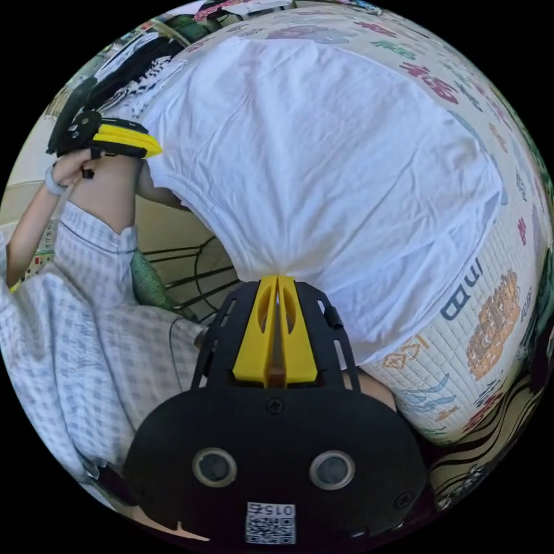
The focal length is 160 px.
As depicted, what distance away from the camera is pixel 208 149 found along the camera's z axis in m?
0.159

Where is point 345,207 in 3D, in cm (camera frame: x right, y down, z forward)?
(6.3, -6.6, 13.0)

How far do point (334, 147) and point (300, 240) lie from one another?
0.324 ft

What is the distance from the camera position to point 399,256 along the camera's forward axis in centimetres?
12.5

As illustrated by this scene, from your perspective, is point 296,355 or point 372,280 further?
point 372,280

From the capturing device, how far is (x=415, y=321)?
0.130 meters

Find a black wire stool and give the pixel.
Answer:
(195, 271)

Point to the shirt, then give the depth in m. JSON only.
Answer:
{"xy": [334, 156], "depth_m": 0.118}

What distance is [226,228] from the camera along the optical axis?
18.7 centimetres

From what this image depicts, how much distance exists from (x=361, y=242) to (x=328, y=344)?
10.4cm

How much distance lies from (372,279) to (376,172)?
101 mm

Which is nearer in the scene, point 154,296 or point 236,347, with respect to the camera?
point 236,347

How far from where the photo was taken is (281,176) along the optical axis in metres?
0.142

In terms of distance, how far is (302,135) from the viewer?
0.123 meters

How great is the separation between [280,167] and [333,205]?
0.217ft

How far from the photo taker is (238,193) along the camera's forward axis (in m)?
0.164

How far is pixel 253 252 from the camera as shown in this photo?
185mm

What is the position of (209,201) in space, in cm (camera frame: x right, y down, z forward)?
(-8.5, -10.0, 18.3)
